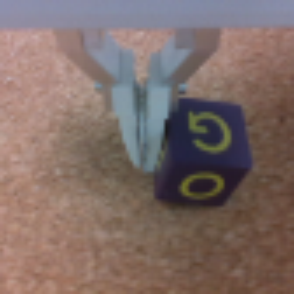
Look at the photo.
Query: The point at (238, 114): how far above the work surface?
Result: 4.2 centimetres.
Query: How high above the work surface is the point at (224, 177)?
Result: 1.9 centimetres.
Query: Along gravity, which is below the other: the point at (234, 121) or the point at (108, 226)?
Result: The point at (108, 226).
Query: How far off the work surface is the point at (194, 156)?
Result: 3.4 centimetres.
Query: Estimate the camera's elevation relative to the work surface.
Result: 16.5 centimetres.
